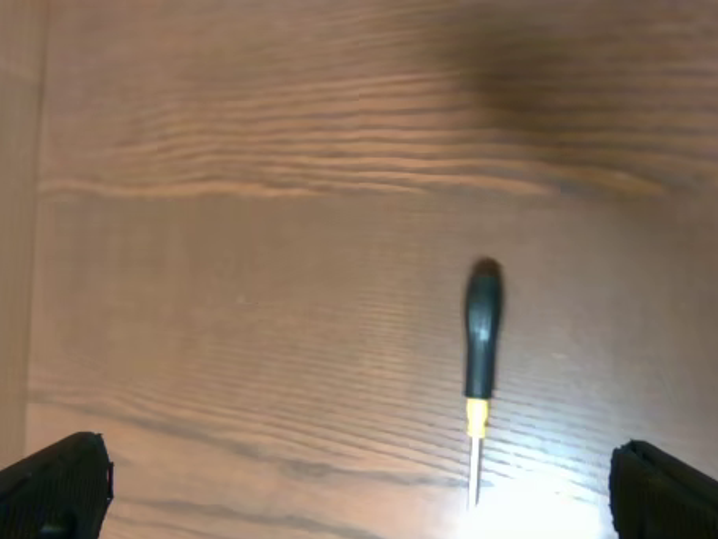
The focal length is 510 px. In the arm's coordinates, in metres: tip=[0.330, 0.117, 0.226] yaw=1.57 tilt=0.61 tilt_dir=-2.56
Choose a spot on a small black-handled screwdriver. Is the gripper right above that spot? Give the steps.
Small black-handled screwdriver: pixel (482, 300)
Going straight down, the gripper lands at: (499, 354)
Offset right in the image ≈ -0.008 m
Offset up in the image ≈ 0.033 m
Image right, in the arm's axes = (cos(yaw), sin(yaw)) = (cos(1.57), sin(1.57)) = (0.001, 1.000)
Image up, in the arm's axes = (-sin(yaw), cos(yaw)) = (-1.000, 0.001)
Move = offset right × image right + offset up × image up = -0.008 × (0.001, 1.000) + 0.033 × (-1.000, 0.001) = (-0.033, -0.008) m
Goal = tip + move = (0.330, 0.117) + (-0.033, -0.008) = (0.297, 0.109) m
Length of the move = √((-0.033)² + (-0.008)²) = 0.034 m
Lined up (within 0.02 m)? 0.034 ≥ 0.02, so no
